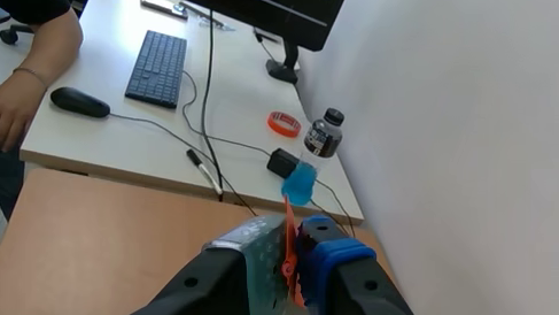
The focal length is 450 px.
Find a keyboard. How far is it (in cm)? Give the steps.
Position in the image: (158, 68)
Endpoints: (137, 63), (180, 74)
Apparent span = sqrt((180 - 137)^2 + (74 - 63)^2) = 44 px
True span ≈ 10.4 cm
Distance from the camera = focal length * true span / apparent span = 450 * 10.4 / 44 = 106.4 cm
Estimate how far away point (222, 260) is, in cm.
9.9
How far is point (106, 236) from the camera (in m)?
0.707
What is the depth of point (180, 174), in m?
0.885
